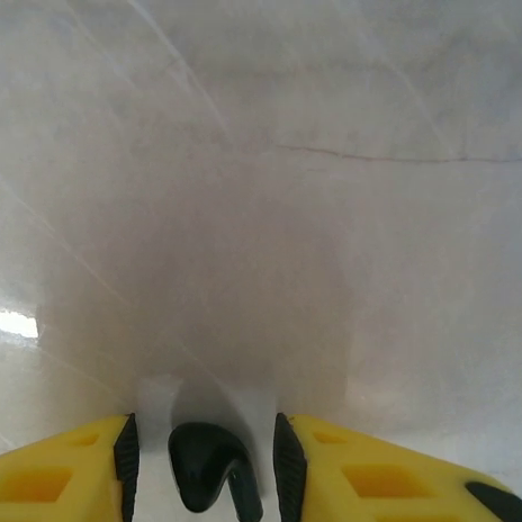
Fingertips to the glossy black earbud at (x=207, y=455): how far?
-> 5 mm.
